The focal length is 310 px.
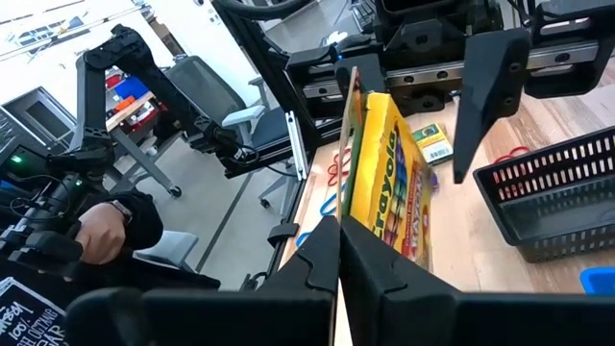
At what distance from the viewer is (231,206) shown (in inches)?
101.42

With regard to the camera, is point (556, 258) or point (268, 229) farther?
point (268, 229)

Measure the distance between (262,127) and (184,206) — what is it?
1.523m

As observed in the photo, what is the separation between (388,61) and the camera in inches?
7.93

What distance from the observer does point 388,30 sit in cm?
19.2

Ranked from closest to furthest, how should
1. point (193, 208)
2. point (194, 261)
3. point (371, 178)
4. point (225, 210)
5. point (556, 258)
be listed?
1. point (371, 178)
2. point (556, 258)
3. point (194, 261)
4. point (225, 210)
5. point (193, 208)

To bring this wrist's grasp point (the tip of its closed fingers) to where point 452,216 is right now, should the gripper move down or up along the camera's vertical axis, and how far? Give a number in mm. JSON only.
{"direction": "down", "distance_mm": 35}

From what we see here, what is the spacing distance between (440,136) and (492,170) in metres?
0.168

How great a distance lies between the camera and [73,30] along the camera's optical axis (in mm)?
4030

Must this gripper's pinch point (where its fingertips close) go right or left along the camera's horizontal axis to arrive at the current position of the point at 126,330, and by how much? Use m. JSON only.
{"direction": "left", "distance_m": 0.032}

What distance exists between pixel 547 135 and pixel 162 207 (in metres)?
3.516

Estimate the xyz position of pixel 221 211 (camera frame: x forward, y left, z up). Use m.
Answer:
(2.581, 0.715, -0.310)

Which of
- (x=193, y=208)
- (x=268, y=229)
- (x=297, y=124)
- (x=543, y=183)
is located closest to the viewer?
(x=543, y=183)

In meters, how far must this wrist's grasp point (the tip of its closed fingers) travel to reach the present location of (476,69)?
0.118

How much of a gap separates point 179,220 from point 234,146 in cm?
233.4

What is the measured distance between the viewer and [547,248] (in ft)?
0.916

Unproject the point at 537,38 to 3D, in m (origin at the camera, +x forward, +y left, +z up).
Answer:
(0.170, -0.126, 0.074)

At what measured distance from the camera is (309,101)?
243 mm

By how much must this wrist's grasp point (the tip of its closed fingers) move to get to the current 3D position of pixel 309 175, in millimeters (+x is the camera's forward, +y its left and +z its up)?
(545, 6, 16)

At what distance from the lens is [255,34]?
59.4 cm

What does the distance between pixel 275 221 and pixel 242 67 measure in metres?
2.367

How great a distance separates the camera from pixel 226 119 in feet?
5.330

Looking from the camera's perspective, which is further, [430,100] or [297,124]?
[297,124]

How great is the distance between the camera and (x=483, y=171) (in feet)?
1.154

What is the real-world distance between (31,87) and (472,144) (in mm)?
4891

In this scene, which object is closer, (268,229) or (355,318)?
(355,318)

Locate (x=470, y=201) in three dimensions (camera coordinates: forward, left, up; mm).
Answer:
(397, -208, -34)
